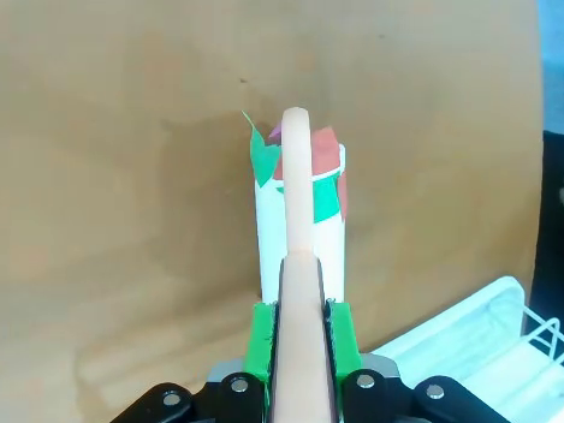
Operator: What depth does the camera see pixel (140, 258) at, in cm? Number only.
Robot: 23.5
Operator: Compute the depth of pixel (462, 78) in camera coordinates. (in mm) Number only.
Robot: 279
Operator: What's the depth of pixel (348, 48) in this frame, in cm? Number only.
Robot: 24.0
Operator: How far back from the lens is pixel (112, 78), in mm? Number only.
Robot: 198
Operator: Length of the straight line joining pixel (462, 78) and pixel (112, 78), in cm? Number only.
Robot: 22.7
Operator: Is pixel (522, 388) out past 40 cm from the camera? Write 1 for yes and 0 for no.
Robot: 0
